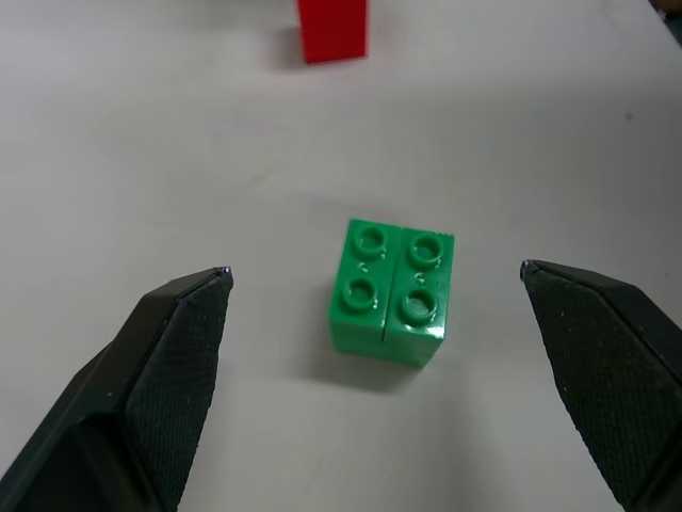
1. From the camera's point of view, is pixel 383,409 or pixel 573,366 farther away?
That's pixel 383,409.
2. Please report the distance between the lens and the green cube at 391,288. I need it in centimeters.
About 12 centimetres from the camera.
3. Tell me if pixel 302,368 is nearer to the camera than 10 centimetres. (yes/no)
No.
